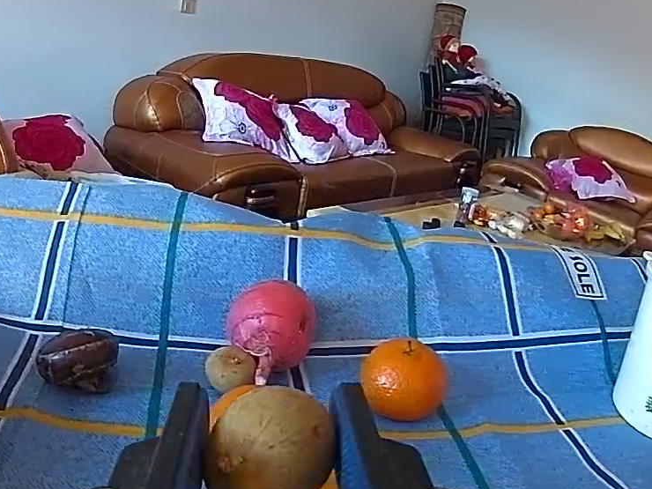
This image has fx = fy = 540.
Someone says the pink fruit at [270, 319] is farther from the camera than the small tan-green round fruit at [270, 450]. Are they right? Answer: yes
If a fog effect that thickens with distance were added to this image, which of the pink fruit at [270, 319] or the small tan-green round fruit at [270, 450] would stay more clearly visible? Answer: the small tan-green round fruit
